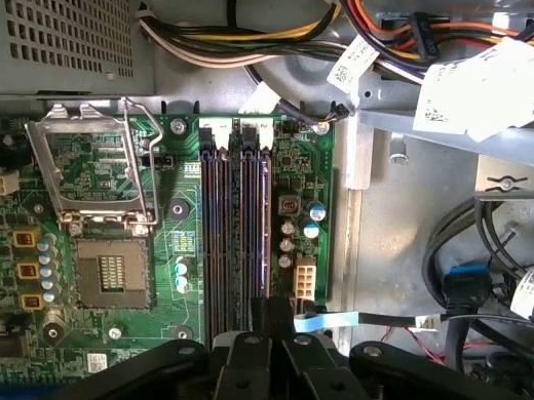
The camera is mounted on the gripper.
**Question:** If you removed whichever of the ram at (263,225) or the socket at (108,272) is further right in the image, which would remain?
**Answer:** the socket

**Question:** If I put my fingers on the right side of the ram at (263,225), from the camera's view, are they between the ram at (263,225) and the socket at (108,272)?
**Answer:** no

